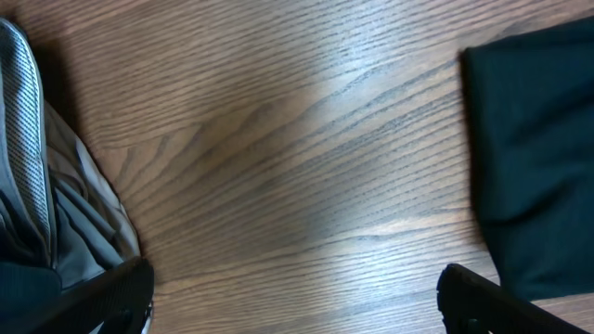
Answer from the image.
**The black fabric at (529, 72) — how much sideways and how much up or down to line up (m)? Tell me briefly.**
The offset is 0.160m to the right and 0.041m up.

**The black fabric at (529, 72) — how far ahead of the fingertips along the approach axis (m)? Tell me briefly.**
Still 0.143m.

